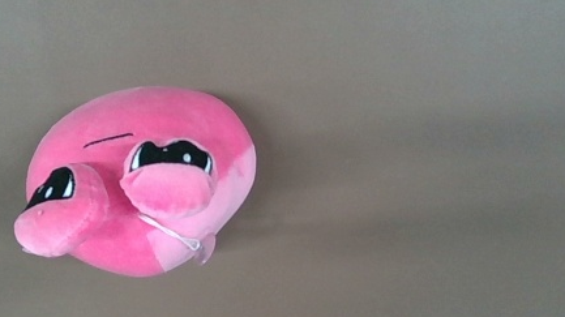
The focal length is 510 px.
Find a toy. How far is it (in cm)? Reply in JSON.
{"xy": [142, 171], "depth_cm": 28.8}
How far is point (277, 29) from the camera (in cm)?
43.7
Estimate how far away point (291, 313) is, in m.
0.537
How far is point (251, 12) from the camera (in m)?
0.431
